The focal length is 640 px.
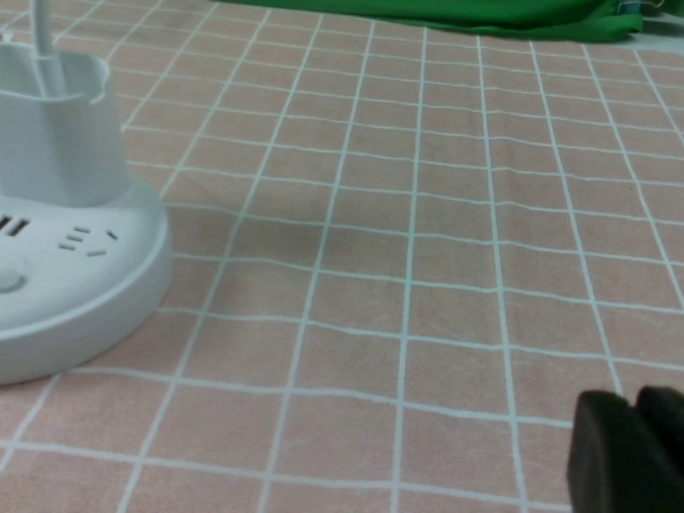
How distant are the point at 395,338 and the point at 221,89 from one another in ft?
0.789

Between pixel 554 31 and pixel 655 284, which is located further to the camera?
pixel 554 31

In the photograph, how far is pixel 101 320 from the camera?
0.871ft

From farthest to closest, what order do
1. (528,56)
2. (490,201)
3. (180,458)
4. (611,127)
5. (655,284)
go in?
(528,56), (611,127), (490,201), (655,284), (180,458)

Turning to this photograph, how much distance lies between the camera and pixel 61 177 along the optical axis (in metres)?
0.286

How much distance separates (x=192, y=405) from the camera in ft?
0.843

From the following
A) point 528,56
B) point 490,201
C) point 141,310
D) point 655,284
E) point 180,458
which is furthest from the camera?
point 528,56

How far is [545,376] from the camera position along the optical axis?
0.274m

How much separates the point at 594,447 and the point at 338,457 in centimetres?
15.3

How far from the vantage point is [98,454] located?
240 mm

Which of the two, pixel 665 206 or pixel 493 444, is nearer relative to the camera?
pixel 493 444

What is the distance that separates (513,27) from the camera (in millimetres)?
530

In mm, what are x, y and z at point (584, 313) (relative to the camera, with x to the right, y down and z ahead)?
(116, 27, 303)

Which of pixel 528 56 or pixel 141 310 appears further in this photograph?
pixel 528 56

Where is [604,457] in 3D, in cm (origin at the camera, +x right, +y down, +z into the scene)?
(3.9, 3.0, 9.5)

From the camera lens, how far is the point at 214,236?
13.05 inches

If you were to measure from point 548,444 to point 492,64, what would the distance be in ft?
1.095

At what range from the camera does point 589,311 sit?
30.4cm

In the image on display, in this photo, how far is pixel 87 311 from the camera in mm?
260

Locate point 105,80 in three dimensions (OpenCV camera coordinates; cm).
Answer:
(-9.9, -7.4, 27.8)

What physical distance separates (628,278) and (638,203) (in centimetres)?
7.1

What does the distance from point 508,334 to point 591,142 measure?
191mm
